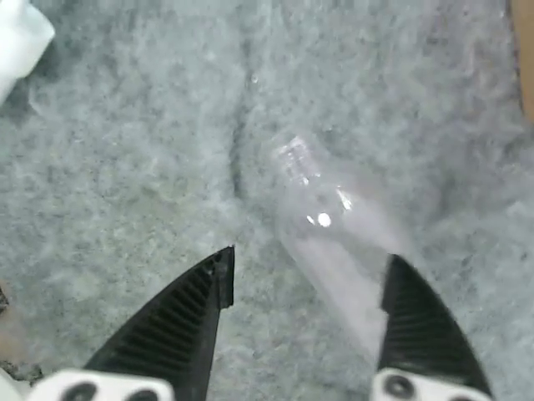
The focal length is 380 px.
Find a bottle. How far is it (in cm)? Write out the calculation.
Location: (340, 233)
Opposite edges: (299, 267), (385, 204)
Span in pixels = sqrt((385 - 299)**2 + (267 - 204)**2) = 107 px
Actual span ~ 4.6 cm
Depth = focal length * actual span / span in pixels = 380 * 4.6 / 107 = 16.3 cm
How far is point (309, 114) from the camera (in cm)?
14.3
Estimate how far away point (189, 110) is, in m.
0.14
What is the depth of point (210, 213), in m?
0.16
